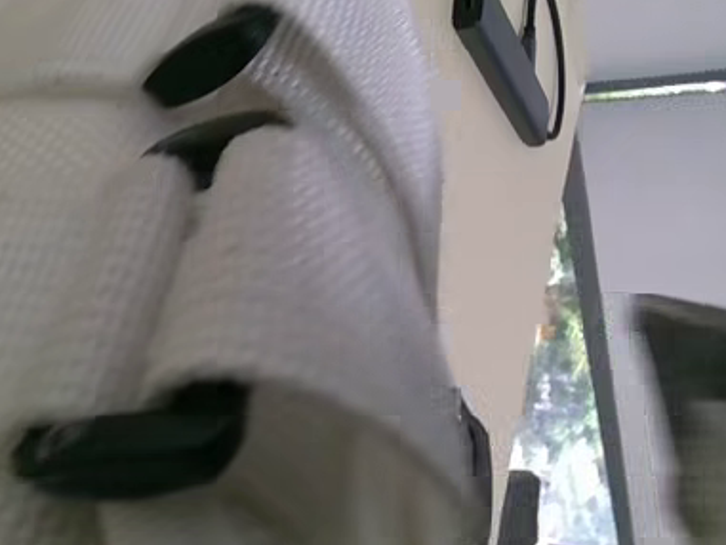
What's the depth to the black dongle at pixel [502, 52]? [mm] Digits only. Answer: 350
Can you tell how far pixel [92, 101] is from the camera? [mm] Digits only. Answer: 75
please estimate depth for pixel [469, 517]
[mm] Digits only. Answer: 68
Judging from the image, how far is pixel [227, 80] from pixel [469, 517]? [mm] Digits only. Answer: 47
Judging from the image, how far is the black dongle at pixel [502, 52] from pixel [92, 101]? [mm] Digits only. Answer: 302
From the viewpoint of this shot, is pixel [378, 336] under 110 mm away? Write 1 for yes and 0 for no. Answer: 1
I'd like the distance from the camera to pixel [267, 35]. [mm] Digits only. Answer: 73
